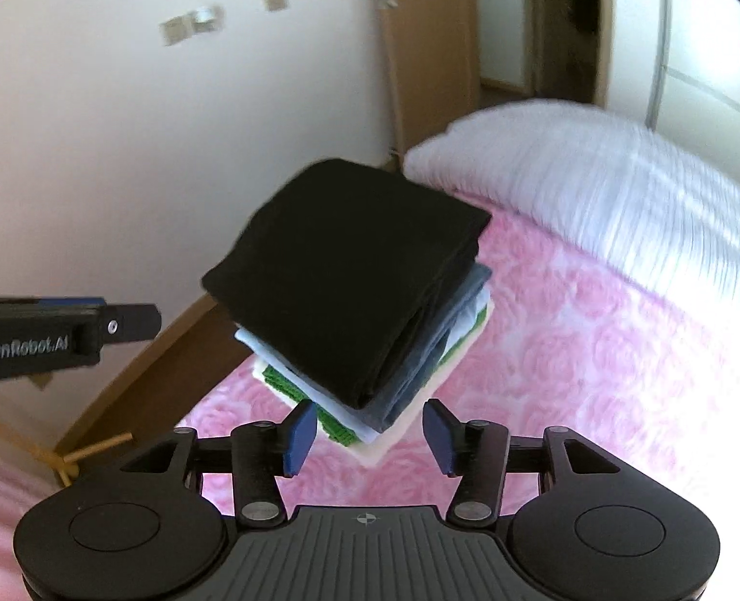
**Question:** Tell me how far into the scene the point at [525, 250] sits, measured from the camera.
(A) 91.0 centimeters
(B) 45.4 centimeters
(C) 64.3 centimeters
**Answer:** C

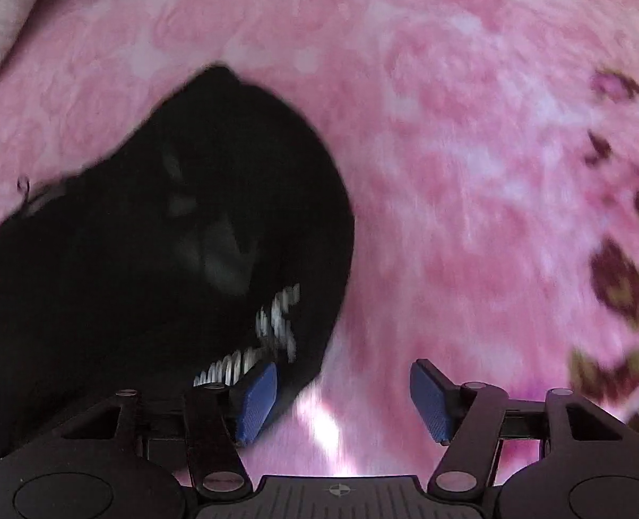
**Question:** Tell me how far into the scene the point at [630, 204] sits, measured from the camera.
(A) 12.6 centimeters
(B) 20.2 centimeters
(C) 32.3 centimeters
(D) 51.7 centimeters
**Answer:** B

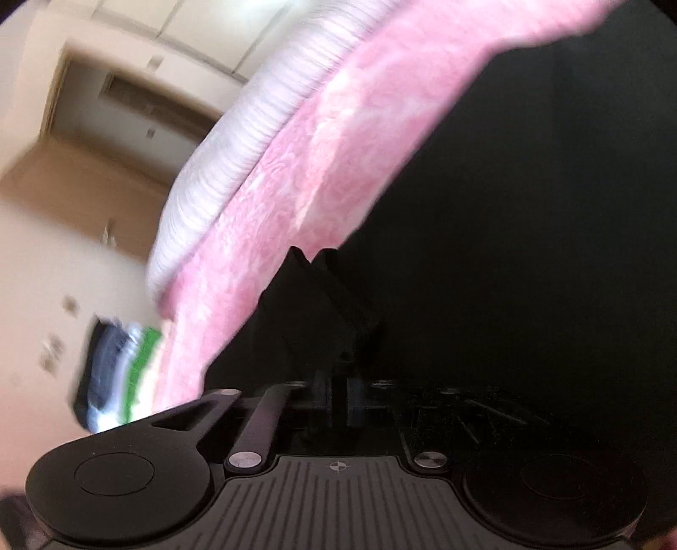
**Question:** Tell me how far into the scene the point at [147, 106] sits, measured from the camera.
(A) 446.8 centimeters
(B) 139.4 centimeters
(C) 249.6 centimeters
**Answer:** C

